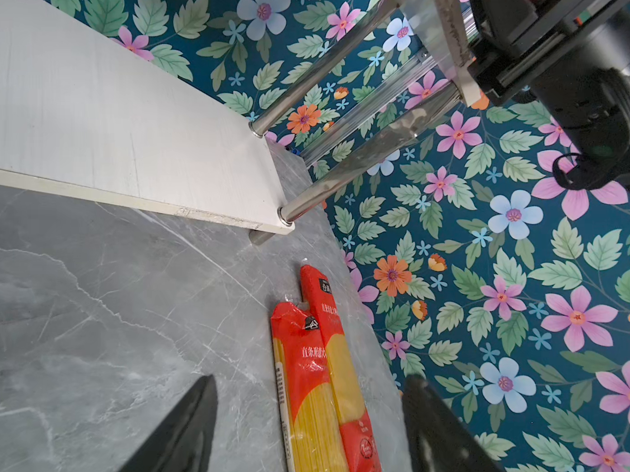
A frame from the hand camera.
[INFO] forward gap from the jaw tips along the gripper's axis to the long red spaghetti pack @ x=356, y=431: 17.7 cm
[INFO] TCP vertical move in camera frame for the long yellow pasta pack @ x=308, y=414: down
[INFO] pre-approach TCP alignment for the long red spaghetti pack @ x=356, y=431: right by 6.0 cm; down by 32.4 cm
[INFO] left/right shift for the long yellow pasta pack @ x=308, y=414: left by 0.3 cm
[INFO] remaining stroke from the jaw tips to the long yellow pasta pack @ x=308, y=414: 15.9 cm
